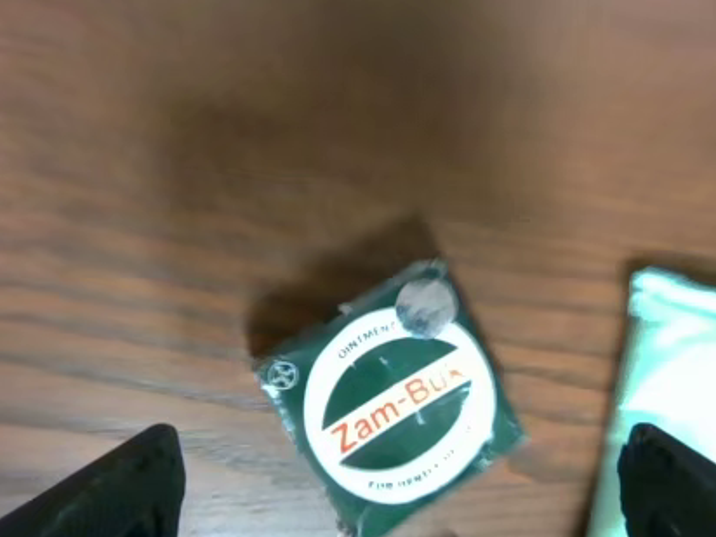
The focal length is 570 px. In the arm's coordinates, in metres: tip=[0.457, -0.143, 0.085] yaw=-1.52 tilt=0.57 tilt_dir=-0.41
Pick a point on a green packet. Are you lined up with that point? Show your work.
Green packet: at (379, 384)
Spot straight below the gripper: (328, 390)
Gap right in the picture: about 0.014 m
Gap up in the picture: about 0.001 m
Picture right, in the arm's axes = (cos(yaw), sin(yaw)) = (cos(-1.52), sin(-1.52)) = (0.051, -0.999)
Picture up, in the arm's axes = (-sin(yaw), cos(yaw)) = (0.999, 0.051)
Move = gap right * picture right + gap up * picture up = 0.014 * (0.051, -0.999) + 0.001 * (0.999, 0.051) = (0.002, -0.014) m
New position = tip + move = (0.457, -0.143) + (0.002, -0.014) = (0.459, -0.157) m
Length of the move = sqrt(0.002^2 + (-0.014)^2) = 0.014 m
Lined up (within 0.02 m)? 0.014 < 0.02, so yes
